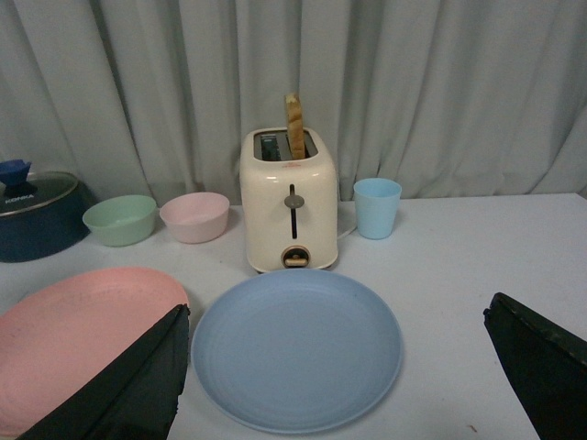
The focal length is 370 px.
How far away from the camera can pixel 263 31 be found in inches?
21.30

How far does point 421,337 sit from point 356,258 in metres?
0.170

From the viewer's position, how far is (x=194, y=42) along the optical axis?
1.760ft

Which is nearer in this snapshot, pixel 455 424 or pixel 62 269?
pixel 455 424

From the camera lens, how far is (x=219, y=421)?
1.109 feet

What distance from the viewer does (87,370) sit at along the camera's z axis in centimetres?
38.8

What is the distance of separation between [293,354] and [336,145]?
36.3 centimetres

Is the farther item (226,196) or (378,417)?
(226,196)

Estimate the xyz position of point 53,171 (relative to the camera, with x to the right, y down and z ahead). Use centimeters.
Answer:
(-43.4, -9.5, 65.4)

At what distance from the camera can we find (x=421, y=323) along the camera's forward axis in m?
0.437

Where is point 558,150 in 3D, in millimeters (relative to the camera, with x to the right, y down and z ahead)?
(486, -136, 665)

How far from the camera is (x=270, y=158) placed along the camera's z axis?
51.1 cm

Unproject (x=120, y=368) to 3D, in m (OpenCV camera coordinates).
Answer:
(-0.034, 0.028, 0.072)

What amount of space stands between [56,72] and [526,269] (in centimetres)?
75.7

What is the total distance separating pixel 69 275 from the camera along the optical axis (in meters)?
0.545

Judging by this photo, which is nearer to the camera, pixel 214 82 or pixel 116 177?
pixel 214 82

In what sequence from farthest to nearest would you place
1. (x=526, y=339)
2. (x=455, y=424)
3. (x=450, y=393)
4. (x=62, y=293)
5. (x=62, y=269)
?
1. (x=62, y=269)
2. (x=62, y=293)
3. (x=450, y=393)
4. (x=455, y=424)
5. (x=526, y=339)

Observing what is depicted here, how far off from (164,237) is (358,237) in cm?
32.9

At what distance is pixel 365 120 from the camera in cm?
62.0

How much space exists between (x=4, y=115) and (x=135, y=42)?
0.263 m

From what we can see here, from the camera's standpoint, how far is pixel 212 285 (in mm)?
514

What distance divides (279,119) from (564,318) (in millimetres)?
491

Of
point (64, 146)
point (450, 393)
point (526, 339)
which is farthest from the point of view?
point (64, 146)
